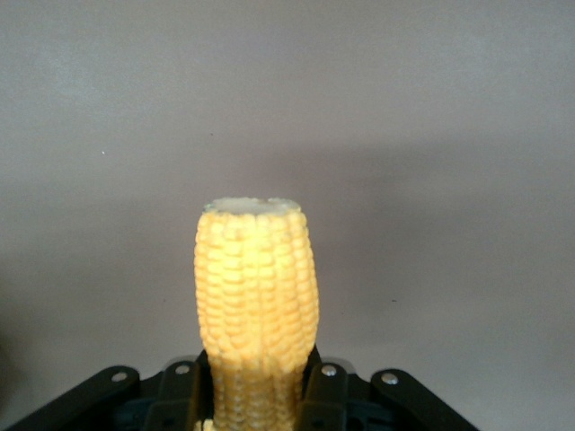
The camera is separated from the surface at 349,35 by 26.3 centimetres.
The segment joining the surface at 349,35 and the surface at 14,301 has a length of 35.2 centimetres.
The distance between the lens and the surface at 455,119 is 29.1 centimetres.
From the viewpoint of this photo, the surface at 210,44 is 25.5 centimetres away.
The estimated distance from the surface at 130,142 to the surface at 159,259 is 9.9 centimetres.
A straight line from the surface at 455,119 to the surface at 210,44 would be 20.7 centimetres long.
